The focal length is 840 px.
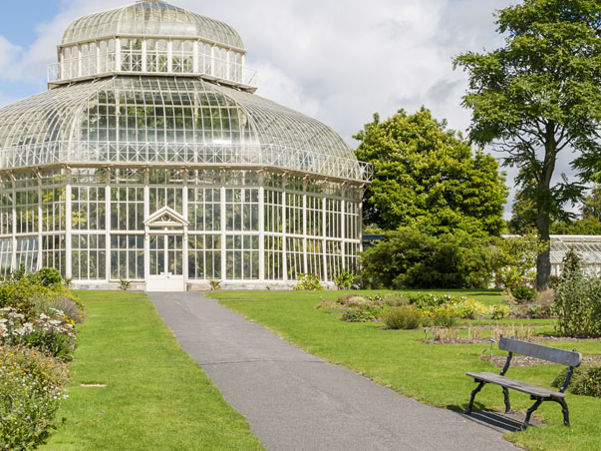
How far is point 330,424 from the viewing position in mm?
9988

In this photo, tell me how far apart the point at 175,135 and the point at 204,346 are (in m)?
24.7

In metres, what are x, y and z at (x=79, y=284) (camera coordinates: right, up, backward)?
(-10.37, -2.78, -39.49)

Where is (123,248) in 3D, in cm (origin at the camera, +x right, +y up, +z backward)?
(-849, -112, -4028)

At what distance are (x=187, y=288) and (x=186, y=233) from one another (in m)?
2.67

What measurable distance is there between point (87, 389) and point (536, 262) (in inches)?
984

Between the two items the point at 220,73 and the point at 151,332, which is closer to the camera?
the point at 151,332

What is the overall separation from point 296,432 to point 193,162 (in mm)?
31992

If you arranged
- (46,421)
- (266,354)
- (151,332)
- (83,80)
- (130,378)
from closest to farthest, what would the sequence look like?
(46,421) < (130,378) < (266,354) < (151,332) < (83,80)

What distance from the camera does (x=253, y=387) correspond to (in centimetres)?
1256

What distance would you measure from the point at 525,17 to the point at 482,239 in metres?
12.2

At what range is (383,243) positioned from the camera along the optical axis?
4266 cm

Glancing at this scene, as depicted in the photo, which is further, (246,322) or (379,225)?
(379,225)

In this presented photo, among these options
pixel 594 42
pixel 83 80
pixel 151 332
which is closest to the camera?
pixel 151 332

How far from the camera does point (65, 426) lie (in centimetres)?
978

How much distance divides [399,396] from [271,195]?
30705 millimetres

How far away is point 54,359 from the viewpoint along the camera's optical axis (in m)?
13.2

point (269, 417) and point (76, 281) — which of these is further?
point (76, 281)

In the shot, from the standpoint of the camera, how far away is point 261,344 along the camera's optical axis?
58.4 feet

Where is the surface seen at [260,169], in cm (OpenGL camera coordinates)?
(-195, 276, -4118)

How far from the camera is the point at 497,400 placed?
1168cm

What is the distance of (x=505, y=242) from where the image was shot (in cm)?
3251

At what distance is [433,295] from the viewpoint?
26.5m
